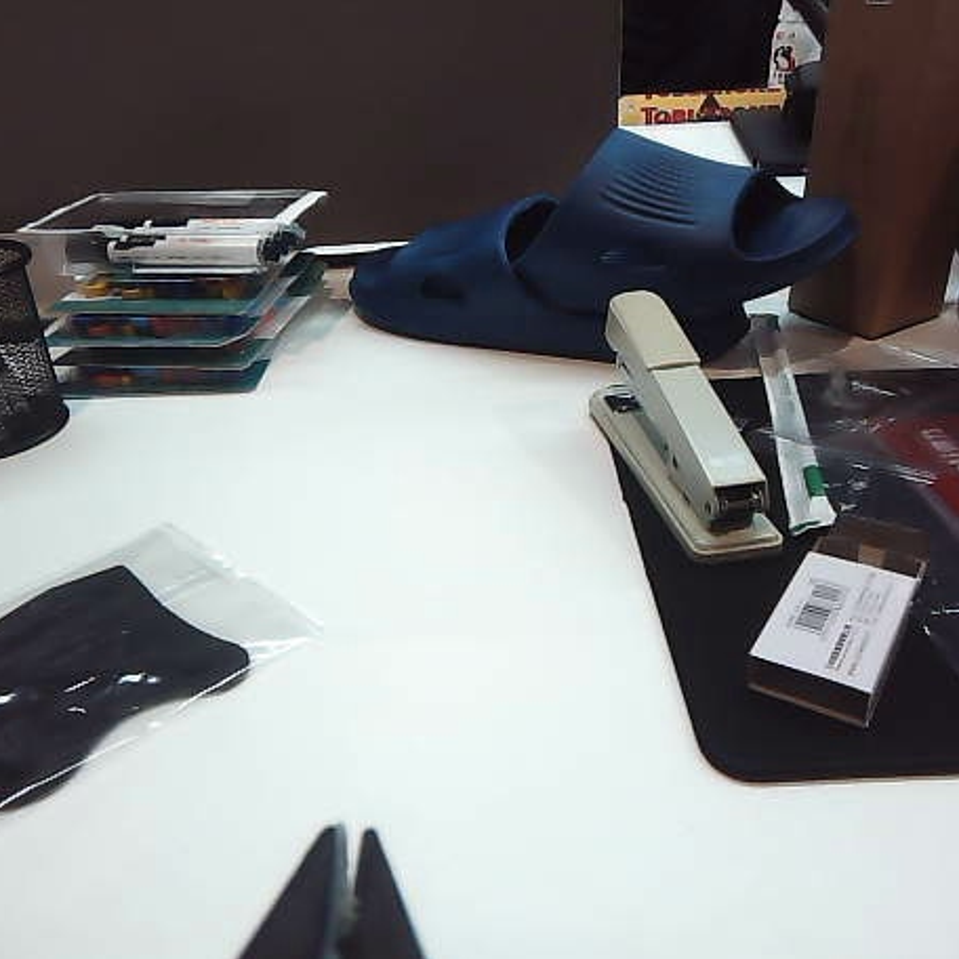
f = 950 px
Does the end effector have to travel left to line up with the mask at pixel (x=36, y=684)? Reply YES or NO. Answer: YES
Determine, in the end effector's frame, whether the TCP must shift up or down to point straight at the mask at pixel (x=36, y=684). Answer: down
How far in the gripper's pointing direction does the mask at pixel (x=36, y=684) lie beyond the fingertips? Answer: 193 millimetres
